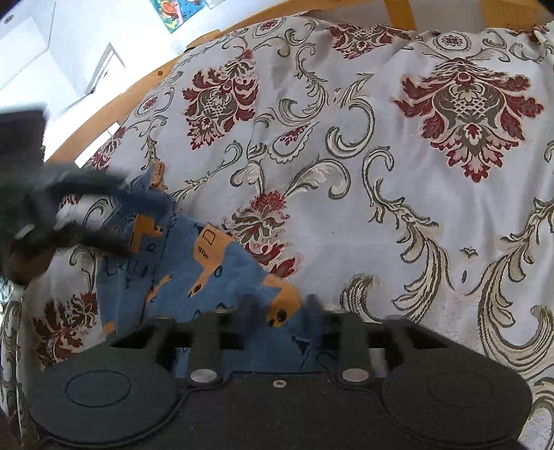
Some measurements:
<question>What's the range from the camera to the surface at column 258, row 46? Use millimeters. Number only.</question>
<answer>363</answer>
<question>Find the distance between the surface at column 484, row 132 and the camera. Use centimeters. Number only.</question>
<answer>16.1</answer>
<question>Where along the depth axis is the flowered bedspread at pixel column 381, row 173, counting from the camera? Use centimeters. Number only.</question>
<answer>21.9</answer>
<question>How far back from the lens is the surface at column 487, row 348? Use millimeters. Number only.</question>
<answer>96</answer>
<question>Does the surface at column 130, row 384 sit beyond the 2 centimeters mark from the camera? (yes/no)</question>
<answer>Yes</answer>
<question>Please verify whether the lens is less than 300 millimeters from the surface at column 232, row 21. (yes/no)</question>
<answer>No</answer>
